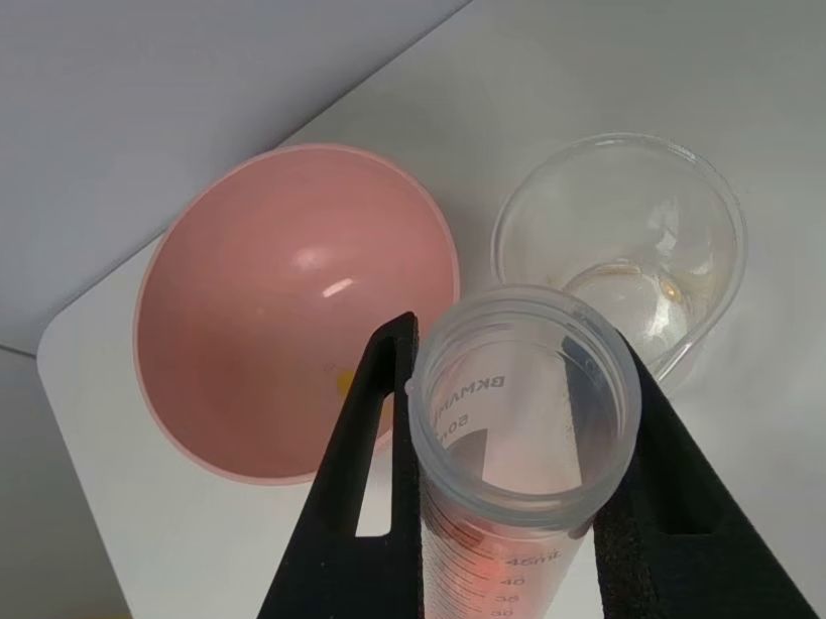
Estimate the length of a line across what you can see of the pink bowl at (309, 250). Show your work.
Actual span ≈ 15.0 cm
Edge pixels: (170, 438), (394, 165)
Apparent span = √((394 - 170)² + (438 - 165)²) = 353 px
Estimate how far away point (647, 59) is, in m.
0.342
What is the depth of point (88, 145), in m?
0.321
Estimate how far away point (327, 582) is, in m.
0.073
